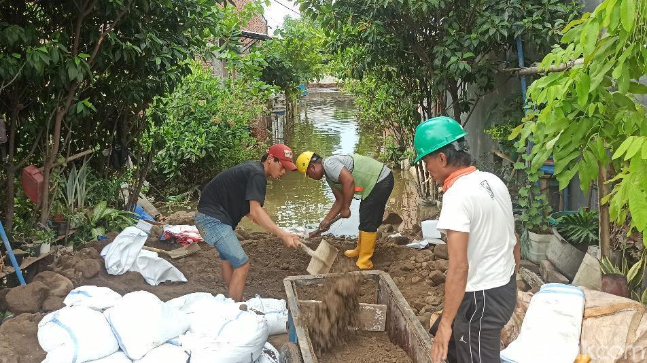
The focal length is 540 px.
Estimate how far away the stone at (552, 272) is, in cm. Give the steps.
Edges: (541, 260), (566, 283)
Real size ≈ 31.2 cm
Size in the image = √((566 − 541)² + (283 − 260)²) = 34 px
Depth = focal length × real size / size in the image = 540 × 31.2 / 34 = 495.5 cm
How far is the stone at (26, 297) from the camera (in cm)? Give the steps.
Edges: (5, 296), (47, 296)
Real size ≈ 33.6 cm
Size in the image = 47 − 5 = 42 px
Depth = focal length × real size / size in the image = 540 × 33.6 / 42 = 432.0 cm
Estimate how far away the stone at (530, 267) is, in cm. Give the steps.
Edges: (520, 261), (539, 270)
Real size ≈ 20.1 cm
Size in the image = √((539 − 520)² + (270 − 261)²) = 21 px
Depth = focal length × real size / size in the image = 540 × 20.1 / 21 = 516.9 cm
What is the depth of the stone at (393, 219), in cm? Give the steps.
Edges: (382, 220), (403, 220)
Real size ≈ 30.9 cm
Size in the image = 403 − 382 = 21 px
Depth = focal length × real size / size in the image = 540 × 30.9 / 21 = 794.6 cm
